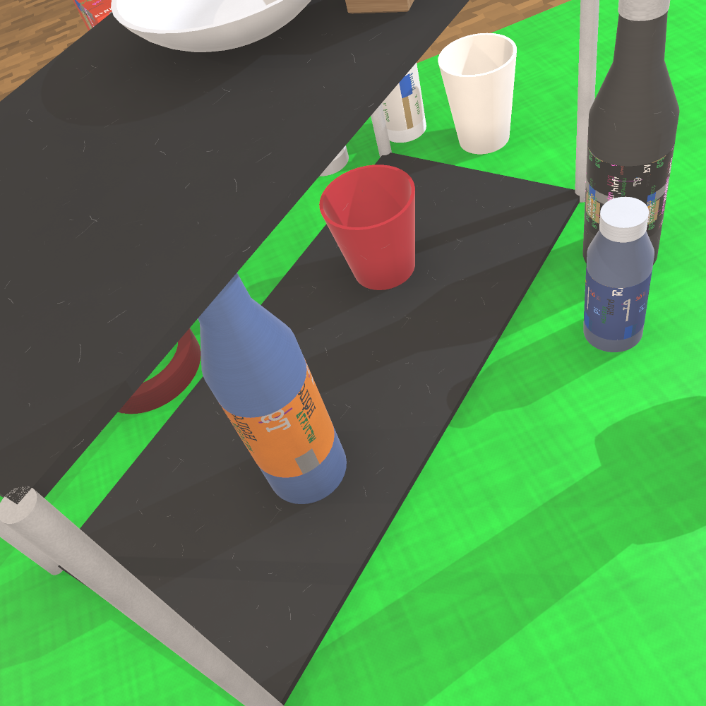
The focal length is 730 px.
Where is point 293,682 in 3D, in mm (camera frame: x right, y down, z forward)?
(-37, 204, 456)

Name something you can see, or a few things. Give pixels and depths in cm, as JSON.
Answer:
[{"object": "bottle", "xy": [618, 276], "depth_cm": 49.9}]

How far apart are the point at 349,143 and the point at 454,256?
0.744 feet

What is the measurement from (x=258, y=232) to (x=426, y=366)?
31.2 centimetres

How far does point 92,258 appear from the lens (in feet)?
0.989

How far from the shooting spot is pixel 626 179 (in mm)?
528

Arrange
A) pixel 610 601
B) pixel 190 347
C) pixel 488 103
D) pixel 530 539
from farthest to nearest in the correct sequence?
pixel 488 103 > pixel 190 347 > pixel 530 539 > pixel 610 601

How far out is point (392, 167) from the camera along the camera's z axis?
2.013 ft

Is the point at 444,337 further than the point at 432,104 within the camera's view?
No

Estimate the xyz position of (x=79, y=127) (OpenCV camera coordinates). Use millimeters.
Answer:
(-138, -113, 369)

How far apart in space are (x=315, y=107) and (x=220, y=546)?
322mm

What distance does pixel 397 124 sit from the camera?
764mm

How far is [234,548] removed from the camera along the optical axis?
0.520 meters

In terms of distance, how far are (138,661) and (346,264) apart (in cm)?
36.8

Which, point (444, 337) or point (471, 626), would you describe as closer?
point (471, 626)

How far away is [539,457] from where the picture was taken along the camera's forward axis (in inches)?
20.54

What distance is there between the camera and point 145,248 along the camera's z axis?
0.978 ft

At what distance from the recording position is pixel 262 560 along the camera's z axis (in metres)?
0.509
